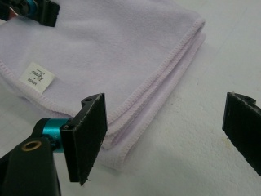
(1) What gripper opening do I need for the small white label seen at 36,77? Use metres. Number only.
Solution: 0.021
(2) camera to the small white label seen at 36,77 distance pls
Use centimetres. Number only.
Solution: 18.0
